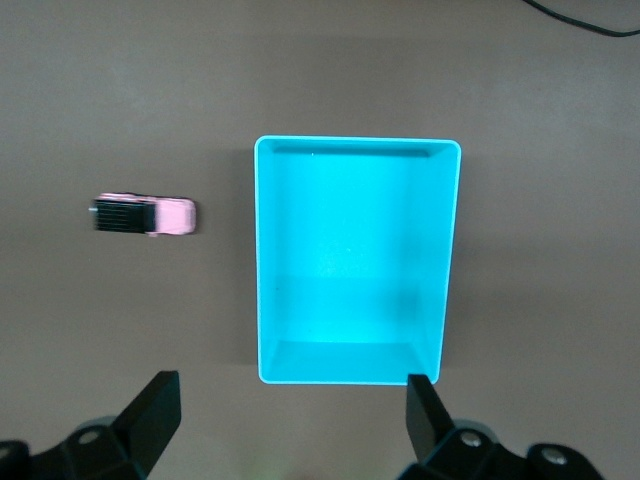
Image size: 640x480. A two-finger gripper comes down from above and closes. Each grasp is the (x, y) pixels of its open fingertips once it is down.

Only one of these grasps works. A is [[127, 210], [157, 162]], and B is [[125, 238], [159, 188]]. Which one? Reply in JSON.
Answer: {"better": "B", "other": "finger_hits_object"}

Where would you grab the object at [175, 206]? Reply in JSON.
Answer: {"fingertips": [[148, 189], [148, 237]]}

